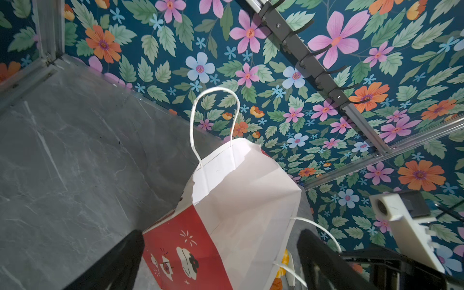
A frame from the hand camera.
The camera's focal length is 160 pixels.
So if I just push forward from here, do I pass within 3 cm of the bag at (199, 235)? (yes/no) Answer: No.
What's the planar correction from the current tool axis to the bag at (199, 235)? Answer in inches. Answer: Left by 0.9 in and down by 2.5 in.
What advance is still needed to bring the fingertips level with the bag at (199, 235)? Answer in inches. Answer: 2.0 in.
